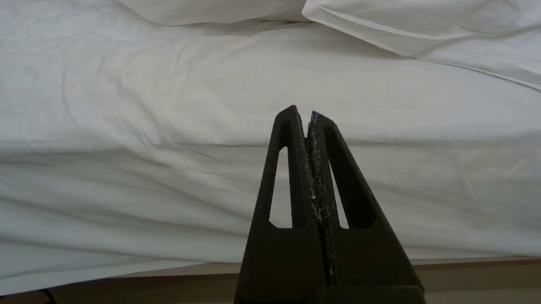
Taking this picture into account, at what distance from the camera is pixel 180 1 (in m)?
0.412

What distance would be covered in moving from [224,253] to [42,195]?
0.233m

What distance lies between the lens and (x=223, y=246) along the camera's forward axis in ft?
1.554

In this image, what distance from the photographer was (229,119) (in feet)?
1.217

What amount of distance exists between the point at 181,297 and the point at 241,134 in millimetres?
564

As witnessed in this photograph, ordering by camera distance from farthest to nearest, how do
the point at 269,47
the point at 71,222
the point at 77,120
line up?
the point at 71,222 > the point at 269,47 > the point at 77,120

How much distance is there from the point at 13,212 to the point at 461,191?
542 millimetres

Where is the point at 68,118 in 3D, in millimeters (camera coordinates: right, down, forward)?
(-214, -36, 376)

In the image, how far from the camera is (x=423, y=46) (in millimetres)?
385

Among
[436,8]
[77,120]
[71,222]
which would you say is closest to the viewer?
[436,8]

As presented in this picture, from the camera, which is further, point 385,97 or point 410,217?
point 410,217

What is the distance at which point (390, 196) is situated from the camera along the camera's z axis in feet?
1.329

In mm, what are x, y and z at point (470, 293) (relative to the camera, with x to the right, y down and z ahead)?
(454, 319, 784)

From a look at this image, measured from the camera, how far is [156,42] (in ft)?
1.457

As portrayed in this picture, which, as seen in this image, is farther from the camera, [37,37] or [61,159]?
[37,37]

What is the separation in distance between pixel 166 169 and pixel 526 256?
0.490 m

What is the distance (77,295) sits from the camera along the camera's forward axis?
31.47 inches

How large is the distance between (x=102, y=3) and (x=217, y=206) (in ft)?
1.276

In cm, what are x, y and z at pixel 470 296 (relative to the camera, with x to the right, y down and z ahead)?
(45.1, 32.6, 77.9)

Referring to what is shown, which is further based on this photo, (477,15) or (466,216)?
(466,216)

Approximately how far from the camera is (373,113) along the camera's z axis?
1.210 feet

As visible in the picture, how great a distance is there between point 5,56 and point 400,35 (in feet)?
1.504

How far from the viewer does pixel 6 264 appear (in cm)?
49.6
